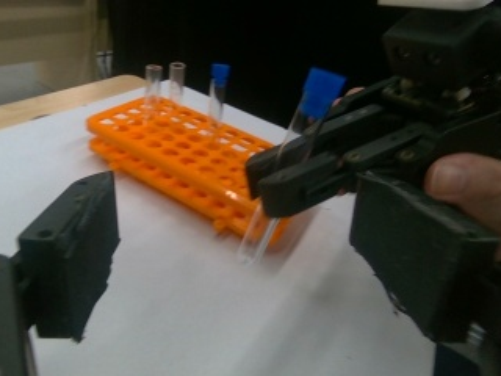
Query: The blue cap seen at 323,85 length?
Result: roughly 0.8 in
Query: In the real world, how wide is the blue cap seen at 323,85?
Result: roughly 0.5 in
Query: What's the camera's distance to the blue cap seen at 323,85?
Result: roughly 5.9 in
